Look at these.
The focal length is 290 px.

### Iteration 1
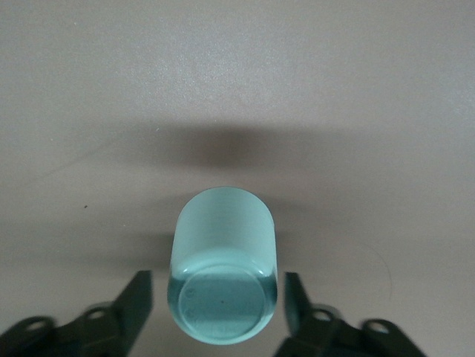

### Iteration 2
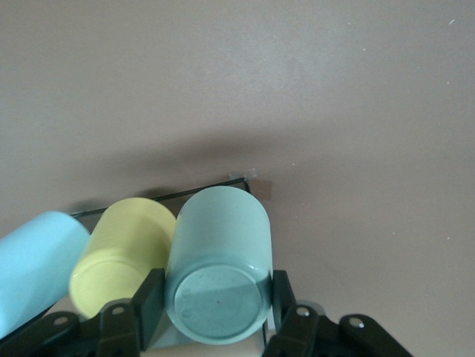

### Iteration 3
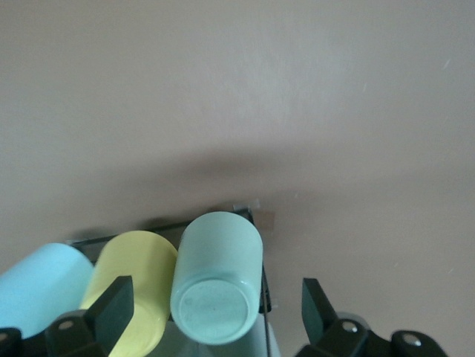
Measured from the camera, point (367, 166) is 33 centimetres away.
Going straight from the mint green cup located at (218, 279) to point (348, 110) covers 23 centimetres.
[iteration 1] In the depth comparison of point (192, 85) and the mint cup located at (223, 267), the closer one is the mint cup located at (223, 267).
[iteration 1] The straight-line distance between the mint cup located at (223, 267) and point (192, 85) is 12 centimetres.
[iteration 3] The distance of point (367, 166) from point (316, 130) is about 7 centimetres.
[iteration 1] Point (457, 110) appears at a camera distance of 21 centimetres.
